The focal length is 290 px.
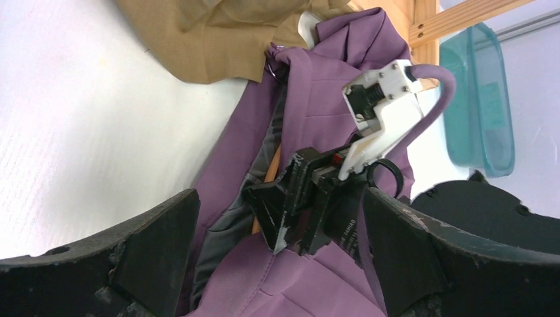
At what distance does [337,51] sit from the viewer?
38.5 cm

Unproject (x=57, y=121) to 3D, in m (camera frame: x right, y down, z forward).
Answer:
(-0.169, -0.028, 0.210)

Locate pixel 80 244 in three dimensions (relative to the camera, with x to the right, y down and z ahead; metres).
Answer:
(-0.058, 0.024, 0.080)

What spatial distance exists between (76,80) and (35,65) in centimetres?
2.4

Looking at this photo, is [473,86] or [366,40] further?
[473,86]

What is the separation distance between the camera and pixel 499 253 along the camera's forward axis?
2.55 inches

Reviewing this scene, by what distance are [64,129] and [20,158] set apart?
0.03 m

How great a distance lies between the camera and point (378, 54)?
40.7 centimetres

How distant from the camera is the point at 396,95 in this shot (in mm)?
172

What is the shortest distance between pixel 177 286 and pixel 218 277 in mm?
124

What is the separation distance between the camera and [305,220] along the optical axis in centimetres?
23.2

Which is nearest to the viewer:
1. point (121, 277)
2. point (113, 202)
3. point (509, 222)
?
point (121, 277)

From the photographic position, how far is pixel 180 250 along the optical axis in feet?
0.40

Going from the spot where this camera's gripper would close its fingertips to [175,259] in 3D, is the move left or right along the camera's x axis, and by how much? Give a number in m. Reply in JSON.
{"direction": "left", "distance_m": 0.042}

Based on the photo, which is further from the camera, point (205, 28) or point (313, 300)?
point (313, 300)

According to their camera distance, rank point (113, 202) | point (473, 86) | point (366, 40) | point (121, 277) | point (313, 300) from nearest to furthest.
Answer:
point (121, 277), point (113, 202), point (313, 300), point (366, 40), point (473, 86)

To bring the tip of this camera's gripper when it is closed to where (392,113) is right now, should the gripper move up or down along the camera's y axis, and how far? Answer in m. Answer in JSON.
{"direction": "up", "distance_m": 0.047}

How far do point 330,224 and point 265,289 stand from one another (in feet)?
0.27

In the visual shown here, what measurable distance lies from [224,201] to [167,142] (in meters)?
0.08

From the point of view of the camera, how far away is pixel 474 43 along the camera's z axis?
72.2 centimetres

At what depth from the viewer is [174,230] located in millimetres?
116

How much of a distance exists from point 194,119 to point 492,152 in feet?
2.60

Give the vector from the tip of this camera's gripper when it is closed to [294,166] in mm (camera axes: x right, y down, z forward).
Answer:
(9, -13, 52)

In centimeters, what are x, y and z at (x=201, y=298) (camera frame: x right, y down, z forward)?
(-6.8, 11.4, 23.2)

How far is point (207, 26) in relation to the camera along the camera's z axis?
0.27m

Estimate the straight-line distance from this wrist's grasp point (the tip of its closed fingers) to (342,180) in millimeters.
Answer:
63

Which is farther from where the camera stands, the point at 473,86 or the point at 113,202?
the point at 473,86
